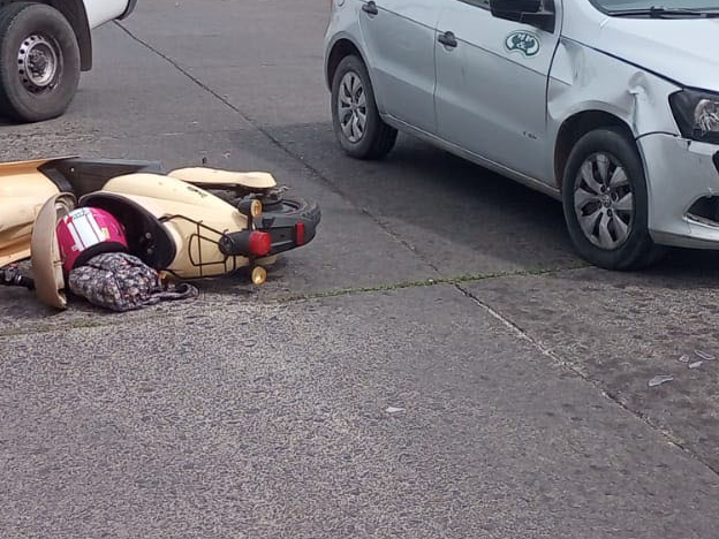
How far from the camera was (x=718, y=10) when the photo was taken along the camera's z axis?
22.0 ft

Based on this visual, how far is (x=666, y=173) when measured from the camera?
5.88 meters

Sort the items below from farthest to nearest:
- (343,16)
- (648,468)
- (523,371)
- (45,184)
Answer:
1. (343,16)
2. (45,184)
3. (523,371)
4. (648,468)

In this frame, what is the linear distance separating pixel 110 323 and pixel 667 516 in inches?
103

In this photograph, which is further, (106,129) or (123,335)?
(106,129)

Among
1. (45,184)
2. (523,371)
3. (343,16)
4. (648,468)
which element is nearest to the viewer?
(648,468)

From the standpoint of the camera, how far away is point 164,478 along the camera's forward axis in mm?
4303

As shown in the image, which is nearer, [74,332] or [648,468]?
[648,468]

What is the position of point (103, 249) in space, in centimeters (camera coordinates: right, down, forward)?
(-103, -8, 591)

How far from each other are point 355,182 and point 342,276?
6.15 ft

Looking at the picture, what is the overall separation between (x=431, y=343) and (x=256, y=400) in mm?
815

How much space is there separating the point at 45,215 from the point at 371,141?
296cm

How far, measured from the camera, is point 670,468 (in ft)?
14.0

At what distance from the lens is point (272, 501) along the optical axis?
4.12 meters

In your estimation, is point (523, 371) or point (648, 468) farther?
point (523, 371)

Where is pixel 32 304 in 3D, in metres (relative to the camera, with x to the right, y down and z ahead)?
(-1.32, 0.14, 6.00)

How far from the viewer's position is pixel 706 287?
240 inches

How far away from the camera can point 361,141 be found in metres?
8.54

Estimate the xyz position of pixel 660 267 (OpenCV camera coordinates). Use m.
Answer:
(1.35, -0.01, 6.36)

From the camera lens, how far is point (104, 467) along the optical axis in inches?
173

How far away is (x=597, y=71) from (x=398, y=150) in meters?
2.83

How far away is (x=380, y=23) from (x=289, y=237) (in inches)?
94.0

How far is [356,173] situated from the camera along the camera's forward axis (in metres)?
8.34
